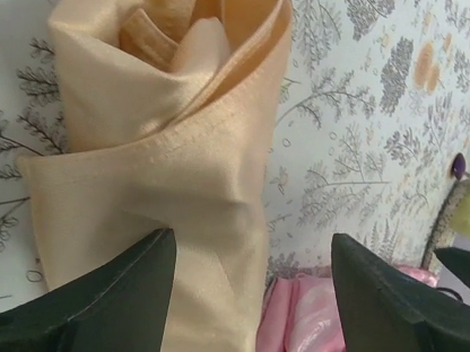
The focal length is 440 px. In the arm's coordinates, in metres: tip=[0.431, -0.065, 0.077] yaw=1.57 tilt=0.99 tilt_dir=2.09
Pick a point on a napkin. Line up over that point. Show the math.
Napkin: pixel (163, 116)
Where the gripper would land: (221, 229)
Offset right in the picture ≈ -0.017 m
Offset up in the picture ≈ 0.044 m
Picture right, in the arm's axes = (cos(yaw), sin(yaw)) = (cos(1.57), sin(1.57)) = (0.001, 1.000)
Picture up, in the arm's axes = (-sin(yaw), cos(yaw)) = (-1.000, 0.001)
Move = offset right × picture right + offset up × picture up = -0.017 × (0.001, 1.000) + 0.044 × (-1.000, 0.001) = (-0.044, -0.017) m
Goal = tip + move = (0.431, -0.065) + (-0.044, -0.017) = (0.387, -0.082) m
Length of the move = √((-0.044)² + (-0.017)²) = 0.047 m
Lined up to begin with (within 0.02 m)? 0.047 ≥ 0.02, so no
